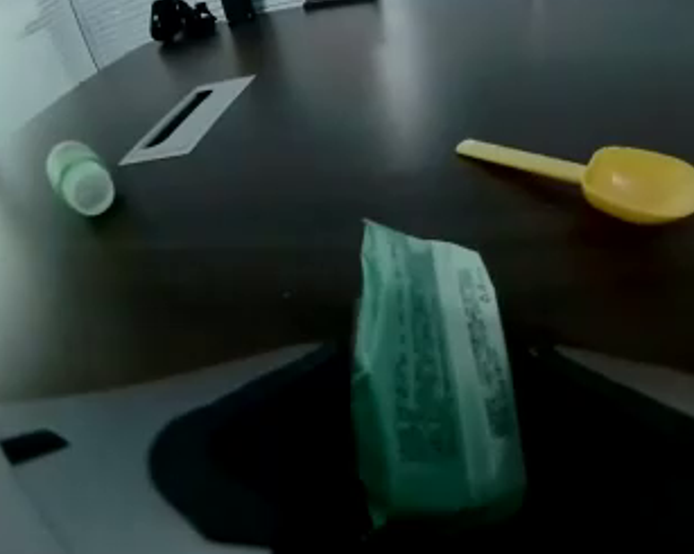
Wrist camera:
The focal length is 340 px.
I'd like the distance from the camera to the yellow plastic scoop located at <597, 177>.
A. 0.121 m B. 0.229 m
A
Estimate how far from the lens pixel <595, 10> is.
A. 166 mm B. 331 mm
B
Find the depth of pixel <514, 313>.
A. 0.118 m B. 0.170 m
A
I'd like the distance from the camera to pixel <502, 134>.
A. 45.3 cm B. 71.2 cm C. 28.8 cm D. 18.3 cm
D
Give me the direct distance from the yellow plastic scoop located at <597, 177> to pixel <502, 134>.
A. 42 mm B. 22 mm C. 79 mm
C
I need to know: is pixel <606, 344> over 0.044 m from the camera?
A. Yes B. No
A
